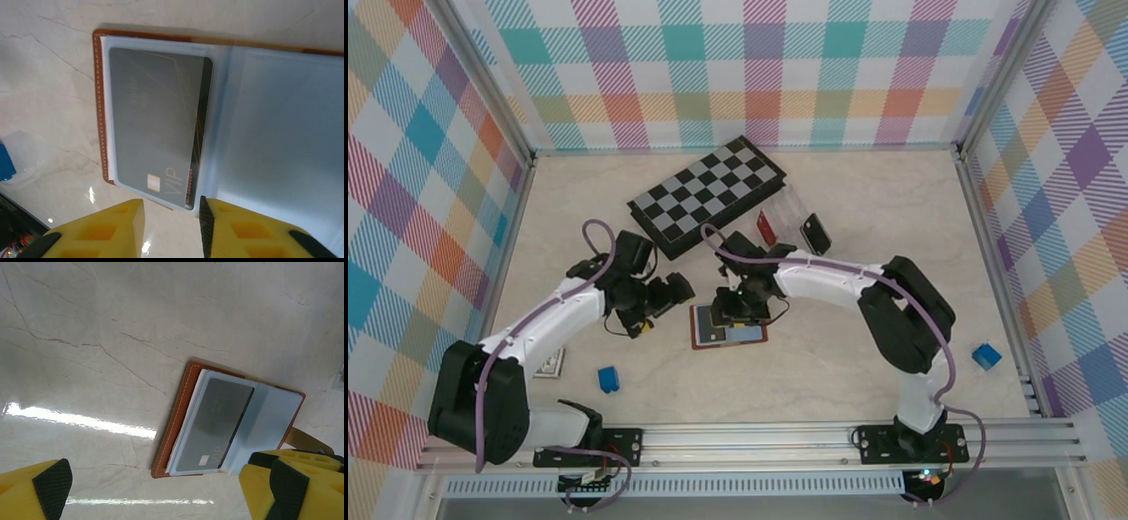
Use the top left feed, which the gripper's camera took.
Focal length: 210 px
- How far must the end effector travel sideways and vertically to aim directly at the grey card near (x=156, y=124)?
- left: 0.009 m / up: 0.027 m
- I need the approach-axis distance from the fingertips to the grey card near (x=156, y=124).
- about 0.032 m
